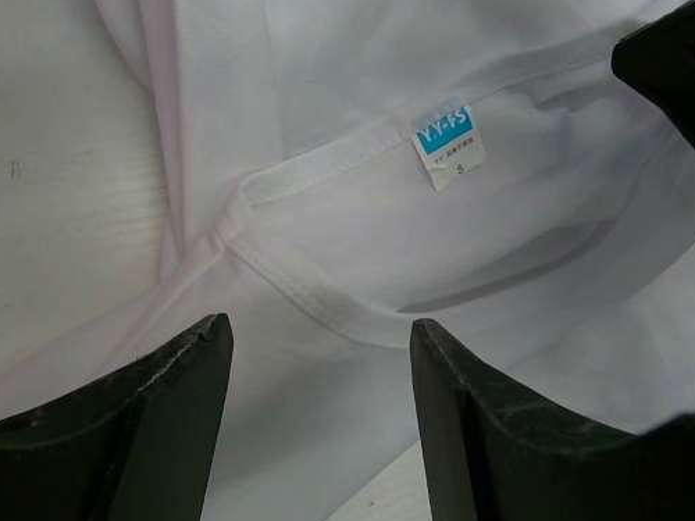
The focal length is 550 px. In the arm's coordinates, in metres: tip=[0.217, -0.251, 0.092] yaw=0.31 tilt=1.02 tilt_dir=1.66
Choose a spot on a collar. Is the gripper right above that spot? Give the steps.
Collar: pixel (306, 295)
Going straight down, the gripper lands at: (293, 327)
Error right in the picture ≈ 0.004 m
Error up in the picture ≈ 0.010 m
Picture right, in the arm's axes = (cos(yaw), sin(yaw)) = (cos(0.31), sin(0.31)) = (0.952, 0.305)
Picture up, in the arm's axes = (-sin(yaw), cos(yaw)) = (-0.305, 0.952)
Move = error right × picture right + error up × picture up = 0.004 × (0.952, 0.305) + 0.010 × (-0.305, 0.952) = (0.001, 0.011) m
Target = tip + move = (0.217, -0.251) + (0.001, 0.011) = (0.218, -0.240) m
Length of the move = √(0.001² + 0.011²) = 0.011 m
Lined up (within 0.02 m)? 0.011 < 0.02, so yes
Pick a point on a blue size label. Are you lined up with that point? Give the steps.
Blue size label: pixel (442, 139)
Going straight down, the gripper lands at: (293, 327)
Error right in the picture ≈ 0.061 m
Error up in the picture ≈ 0.071 m
Picture right, in the arm's axes = (cos(yaw), sin(yaw)) = (cos(0.31), sin(0.31)) = (0.952, 0.305)
Picture up, in the arm's axes = (-sin(yaw), cos(yaw)) = (-0.305, 0.952)
Move = error right × picture right + error up × picture up = 0.061 × (0.952, 0.305) + 0.071 × (-0.305, 0.952) = (0.036, 0.086) m
Target = tip + move = (0.217, -0.251) + (0.036, 0.086) = (0.253, -0.165) m
Length of the move = √(0.036² + 0.086²) = 0.093 m
Lined up (within 0.02 m)? 0.093 ≥ 0.02, so no
